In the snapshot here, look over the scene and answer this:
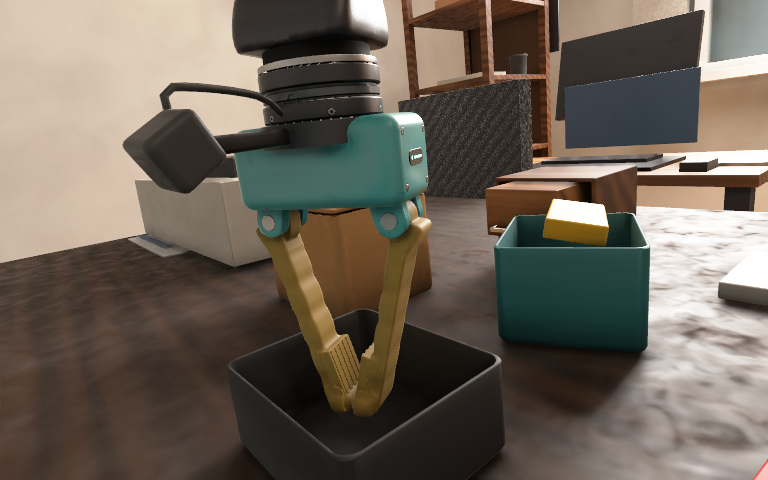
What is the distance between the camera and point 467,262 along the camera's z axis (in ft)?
2.17

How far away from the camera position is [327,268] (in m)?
0.49

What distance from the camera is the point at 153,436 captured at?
1.080ft

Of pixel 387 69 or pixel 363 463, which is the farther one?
pixel 387 69

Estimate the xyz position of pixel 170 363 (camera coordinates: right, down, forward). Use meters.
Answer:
(-0.209, 0.121, 0.443)

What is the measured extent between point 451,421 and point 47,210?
93.32 inches

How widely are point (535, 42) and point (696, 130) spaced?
130.8 centimetres

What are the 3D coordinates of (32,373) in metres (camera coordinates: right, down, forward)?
(-0.353, 0.134, 0.454)

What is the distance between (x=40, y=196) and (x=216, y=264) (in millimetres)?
1719

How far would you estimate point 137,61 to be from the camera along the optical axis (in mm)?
2186

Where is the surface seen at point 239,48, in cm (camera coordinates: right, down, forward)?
(-7.0, -9.3, 21.8)

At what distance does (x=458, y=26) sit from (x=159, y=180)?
3.08 meters

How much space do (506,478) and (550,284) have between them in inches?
6.80

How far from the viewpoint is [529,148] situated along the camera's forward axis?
1.27m

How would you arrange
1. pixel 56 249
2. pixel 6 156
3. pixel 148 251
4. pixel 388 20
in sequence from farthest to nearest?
pixel 388 20
pixel 56 249
pixel 6 156
pixel 148 251

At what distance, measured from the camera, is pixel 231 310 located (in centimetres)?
57.1

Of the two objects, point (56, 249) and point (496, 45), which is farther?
point (496, 45)

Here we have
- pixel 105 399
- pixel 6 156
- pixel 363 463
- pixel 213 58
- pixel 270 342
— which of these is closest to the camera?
pixel 363 463

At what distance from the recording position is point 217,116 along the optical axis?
2457 millimetres

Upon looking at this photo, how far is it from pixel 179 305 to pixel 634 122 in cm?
187.4

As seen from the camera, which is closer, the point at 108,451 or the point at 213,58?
the point at 108,451

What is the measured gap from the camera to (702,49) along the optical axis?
111.98 inches

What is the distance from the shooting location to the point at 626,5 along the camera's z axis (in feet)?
10.57
